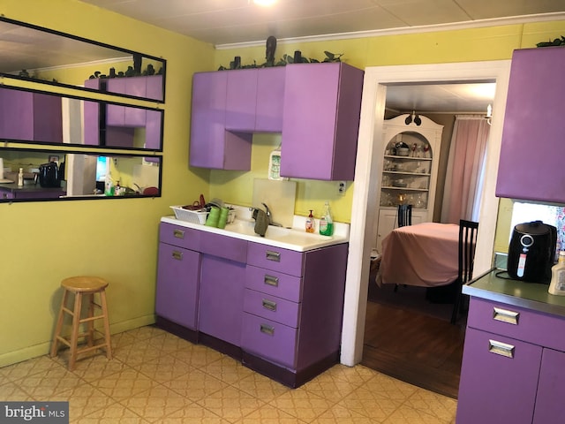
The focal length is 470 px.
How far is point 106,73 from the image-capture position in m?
3.26

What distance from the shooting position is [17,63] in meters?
2.80

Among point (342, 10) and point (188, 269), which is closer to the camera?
point (342, 10)

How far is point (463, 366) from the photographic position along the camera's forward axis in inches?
91.8

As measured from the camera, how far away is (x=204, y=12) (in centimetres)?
305

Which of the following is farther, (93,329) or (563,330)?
(93,329)

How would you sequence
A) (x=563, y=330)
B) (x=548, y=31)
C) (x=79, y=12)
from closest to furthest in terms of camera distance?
(x=563, y=330) → (x=548, y=31) → (x=79, y=12)

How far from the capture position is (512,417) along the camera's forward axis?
2209 millimetres

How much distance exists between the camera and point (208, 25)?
335 cm

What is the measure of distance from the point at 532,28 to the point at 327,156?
1354mm

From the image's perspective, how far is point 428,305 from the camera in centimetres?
501

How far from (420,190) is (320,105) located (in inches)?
180

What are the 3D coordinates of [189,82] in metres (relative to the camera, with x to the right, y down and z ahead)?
(-0.76, -1.06, 3.86)

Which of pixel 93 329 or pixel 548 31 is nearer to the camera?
pixel 548 31

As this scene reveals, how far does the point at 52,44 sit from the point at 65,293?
1.59 m

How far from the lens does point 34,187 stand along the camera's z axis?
2.99 m

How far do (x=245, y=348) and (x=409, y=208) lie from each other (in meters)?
4.01

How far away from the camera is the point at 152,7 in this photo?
304cm

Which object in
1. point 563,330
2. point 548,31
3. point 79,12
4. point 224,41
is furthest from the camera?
point 224,41

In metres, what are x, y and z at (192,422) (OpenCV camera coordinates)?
(-0.48, 1.14, 2.55)

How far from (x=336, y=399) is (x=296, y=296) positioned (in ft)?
2.22

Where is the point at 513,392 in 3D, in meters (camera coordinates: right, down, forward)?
(1.07, 0.84, 2.20)

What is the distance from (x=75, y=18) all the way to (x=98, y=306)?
1962mm
